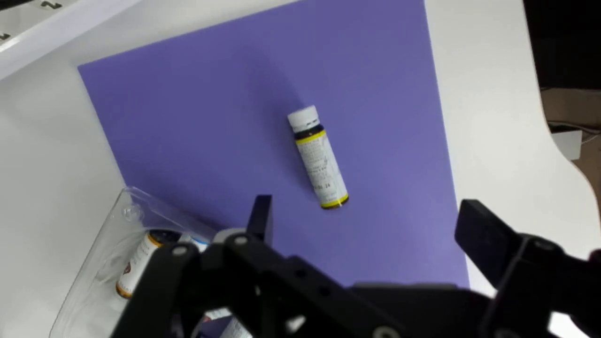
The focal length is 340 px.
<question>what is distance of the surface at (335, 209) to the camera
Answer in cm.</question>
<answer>roughly 29.0 centimetres</answer>
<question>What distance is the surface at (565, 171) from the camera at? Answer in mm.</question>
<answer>roughly 283 millimetres</answer>
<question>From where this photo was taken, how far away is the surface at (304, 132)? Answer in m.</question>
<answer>roughly 0.249 metres</answer>
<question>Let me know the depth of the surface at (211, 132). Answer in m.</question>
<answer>roughly 0.273 metres</answer>
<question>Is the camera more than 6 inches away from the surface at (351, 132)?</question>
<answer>yes</answer>
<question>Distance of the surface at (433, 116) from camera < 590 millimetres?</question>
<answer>yes</answer>
